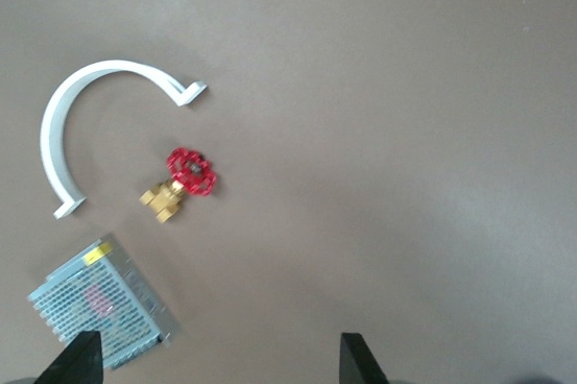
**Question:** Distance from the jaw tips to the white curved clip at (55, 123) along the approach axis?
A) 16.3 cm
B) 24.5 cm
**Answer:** B

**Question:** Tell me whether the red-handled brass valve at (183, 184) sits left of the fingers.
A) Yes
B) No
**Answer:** A

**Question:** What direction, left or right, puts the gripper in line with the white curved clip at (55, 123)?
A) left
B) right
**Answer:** A

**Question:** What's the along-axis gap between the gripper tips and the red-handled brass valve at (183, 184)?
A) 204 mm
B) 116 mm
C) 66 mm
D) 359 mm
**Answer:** A

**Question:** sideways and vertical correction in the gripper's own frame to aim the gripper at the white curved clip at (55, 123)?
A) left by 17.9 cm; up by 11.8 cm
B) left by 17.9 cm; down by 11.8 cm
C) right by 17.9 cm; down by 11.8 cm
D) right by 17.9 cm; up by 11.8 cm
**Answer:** A

